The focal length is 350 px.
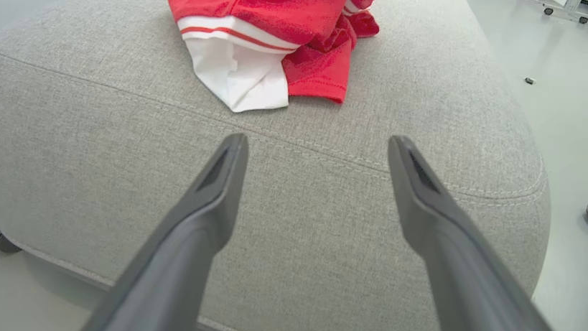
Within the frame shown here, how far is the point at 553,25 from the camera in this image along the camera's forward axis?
6.685ft

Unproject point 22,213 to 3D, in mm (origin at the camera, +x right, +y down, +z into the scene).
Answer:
(-263, 47, 348)

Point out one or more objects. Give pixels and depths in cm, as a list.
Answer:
- seat [135,117]: 26.4 cm

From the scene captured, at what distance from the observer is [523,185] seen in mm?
249

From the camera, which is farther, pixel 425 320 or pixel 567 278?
pixel 567 278

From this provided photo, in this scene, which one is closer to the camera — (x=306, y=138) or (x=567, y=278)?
(x=306, y=138)

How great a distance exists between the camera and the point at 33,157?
295mm

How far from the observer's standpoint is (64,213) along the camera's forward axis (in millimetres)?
318

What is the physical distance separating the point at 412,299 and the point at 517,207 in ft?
0.32

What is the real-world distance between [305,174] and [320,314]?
11.9 cm

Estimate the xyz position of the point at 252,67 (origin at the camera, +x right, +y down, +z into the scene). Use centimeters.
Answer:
(-3.0, -7.3, 25.5)

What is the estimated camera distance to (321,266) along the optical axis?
0.26 metres

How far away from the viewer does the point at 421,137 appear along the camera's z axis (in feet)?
0.83

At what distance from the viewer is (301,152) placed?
9.74 inches

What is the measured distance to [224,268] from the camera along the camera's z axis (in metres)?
0.29

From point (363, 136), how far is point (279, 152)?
0.06 metres

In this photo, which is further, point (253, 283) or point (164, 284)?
point (253, 283)

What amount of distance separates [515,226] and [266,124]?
18.8cm
